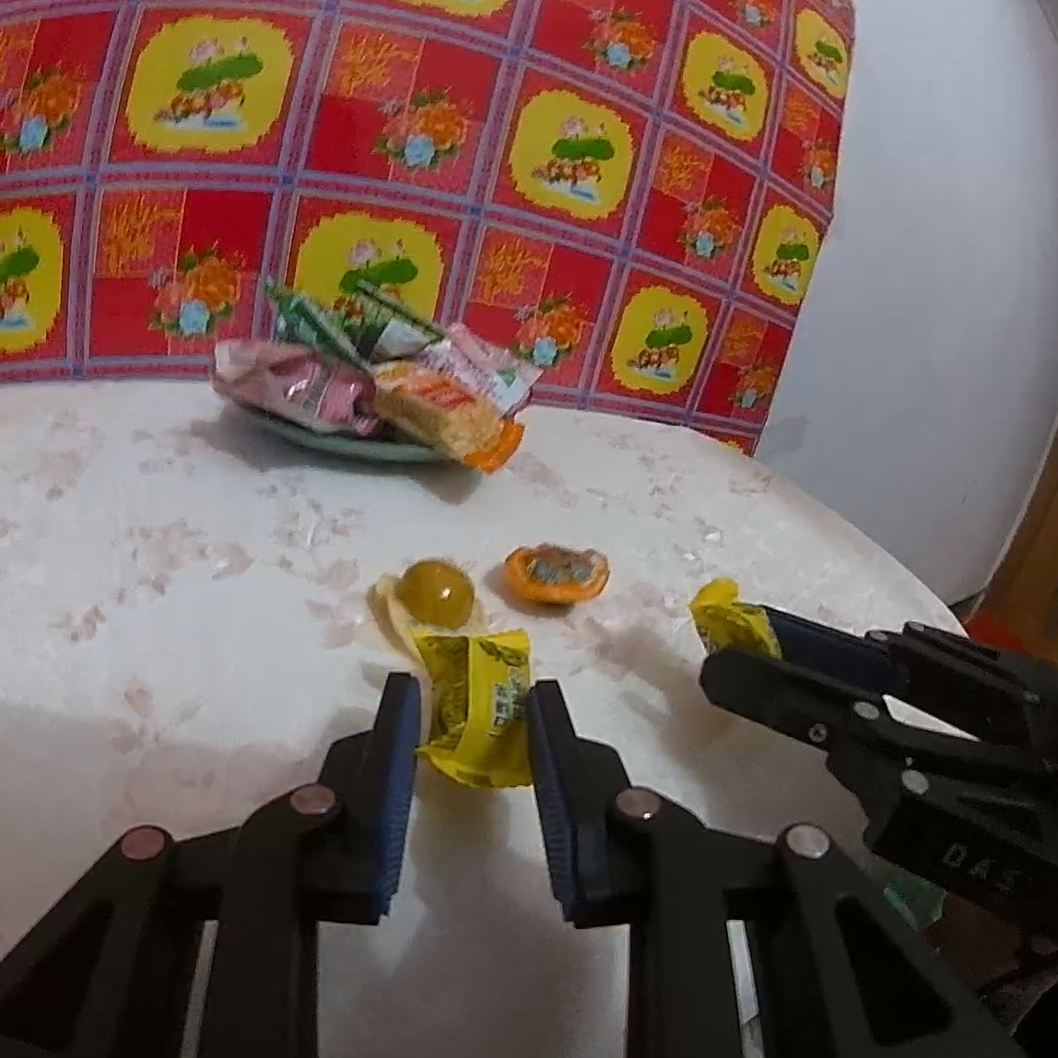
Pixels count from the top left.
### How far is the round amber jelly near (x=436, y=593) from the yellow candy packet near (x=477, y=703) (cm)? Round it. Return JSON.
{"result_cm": 6}

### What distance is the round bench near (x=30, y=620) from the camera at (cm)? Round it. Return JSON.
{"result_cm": 14}

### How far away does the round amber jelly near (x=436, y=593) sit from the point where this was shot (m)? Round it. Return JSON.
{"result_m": 0.18}

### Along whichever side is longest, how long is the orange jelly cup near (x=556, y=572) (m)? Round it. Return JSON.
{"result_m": 0.04}

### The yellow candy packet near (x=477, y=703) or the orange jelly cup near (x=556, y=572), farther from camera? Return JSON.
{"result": "orange jelly cup"}

